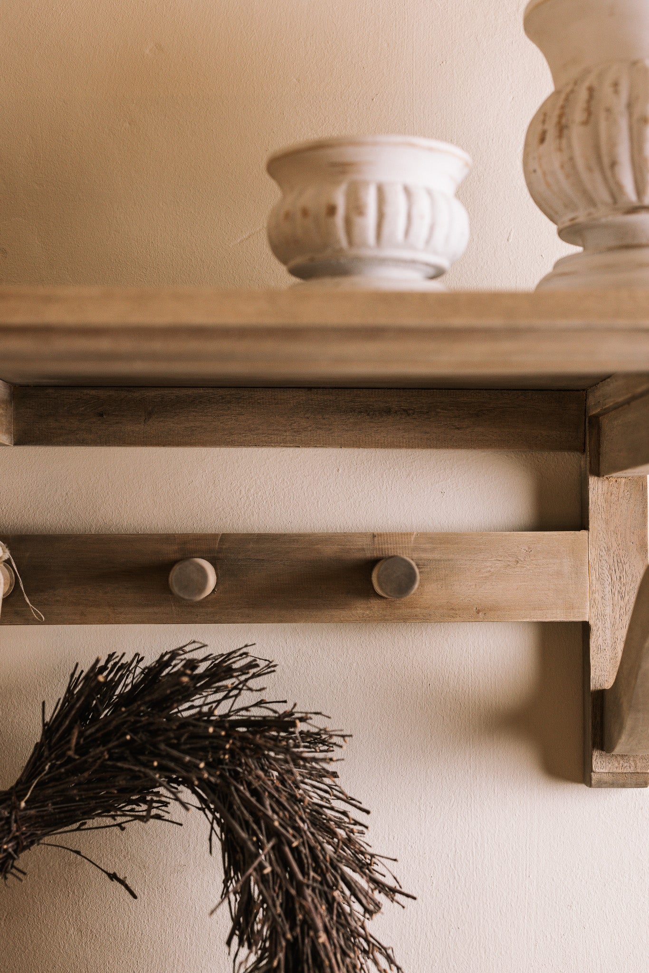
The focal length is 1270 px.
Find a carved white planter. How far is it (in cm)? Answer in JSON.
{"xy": [369, 211], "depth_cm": 103.1}
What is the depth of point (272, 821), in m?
1.072
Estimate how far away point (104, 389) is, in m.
1.246
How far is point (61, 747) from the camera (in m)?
1.118
